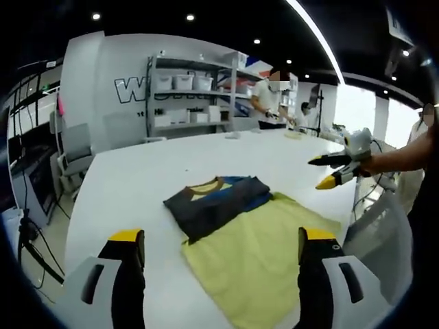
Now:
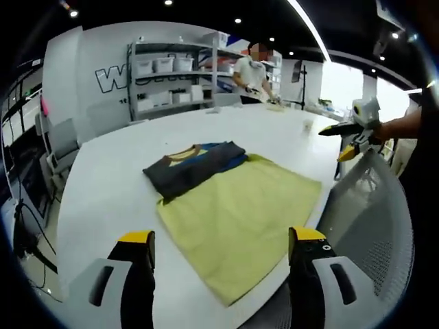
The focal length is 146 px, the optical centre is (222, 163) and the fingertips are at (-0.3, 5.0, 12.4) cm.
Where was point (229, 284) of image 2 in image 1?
[254, 323]
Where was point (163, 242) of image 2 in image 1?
[189, 284]
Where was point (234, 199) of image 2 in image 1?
[259, 241]
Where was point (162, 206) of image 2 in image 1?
[188, 247]
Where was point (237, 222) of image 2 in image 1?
[263, 265]
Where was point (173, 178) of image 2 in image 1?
[196, 214]
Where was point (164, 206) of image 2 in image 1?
[189, 247]
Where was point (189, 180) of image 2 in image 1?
[214, 219]
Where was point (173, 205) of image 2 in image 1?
[199, 246]
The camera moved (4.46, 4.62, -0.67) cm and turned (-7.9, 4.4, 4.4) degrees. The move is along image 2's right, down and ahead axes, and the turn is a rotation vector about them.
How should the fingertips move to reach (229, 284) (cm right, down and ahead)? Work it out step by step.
Same point in image 1: (254, 323)
Lens distortion: too large to triangulate
Depth ~ 15.2 cm
Right of the camera ~ 1.0 cm
Down from the camera ~ 17.0 cm
Offset = (right, down, depth) - fingertips = (1.0, 17.0, 15.2) - (-0.3, 5.0, 12.4) = (1.3, 12.0, 2.8) cm
Between the fingers? no
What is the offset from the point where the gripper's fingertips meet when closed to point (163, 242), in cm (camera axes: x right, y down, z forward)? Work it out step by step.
Same point in image 1: (189, 284)
Lens distortion: too large to triangulate
Depth ~ 20.9 cm
Right of the camera ~ -10.1 cm
Down from the camera ~ 13.6 cm
Offset = (right, down, depth) - fingertips = (-10.1, 13.6, 20.9) - (-0.3, 5.0, 12.4) = (-9.8, 8.6, 8.5) cm
Between the fingers? no
